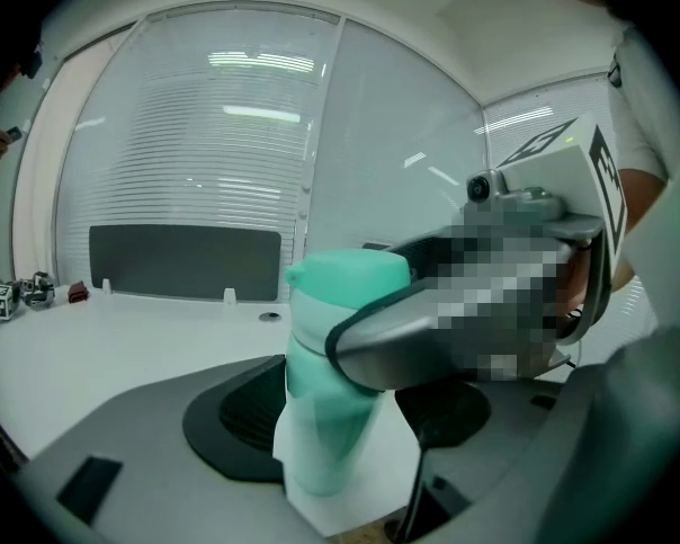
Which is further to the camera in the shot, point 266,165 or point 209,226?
point 266,165

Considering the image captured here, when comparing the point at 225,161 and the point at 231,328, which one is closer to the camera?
the point at 231,328

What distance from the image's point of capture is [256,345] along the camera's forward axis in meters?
0.338

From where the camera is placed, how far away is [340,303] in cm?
6.2

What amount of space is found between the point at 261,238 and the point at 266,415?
0.541m

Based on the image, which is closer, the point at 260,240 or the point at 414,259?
the point at 414,259

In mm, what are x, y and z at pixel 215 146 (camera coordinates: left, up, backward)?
(424, 427, -426)

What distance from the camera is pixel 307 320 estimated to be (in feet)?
0.215

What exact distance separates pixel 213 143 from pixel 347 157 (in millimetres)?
490

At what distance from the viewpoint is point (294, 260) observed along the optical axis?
590mm

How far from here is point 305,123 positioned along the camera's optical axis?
0.508m

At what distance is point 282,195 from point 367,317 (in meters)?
0.590

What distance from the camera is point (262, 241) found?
51.9 cm

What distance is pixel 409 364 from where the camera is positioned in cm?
5.3

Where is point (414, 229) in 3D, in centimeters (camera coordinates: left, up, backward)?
(-35.6, 20.5, -75.8)

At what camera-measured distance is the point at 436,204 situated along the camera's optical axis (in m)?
0.782

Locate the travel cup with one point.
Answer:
(321,435)

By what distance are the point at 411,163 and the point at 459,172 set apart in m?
0.423
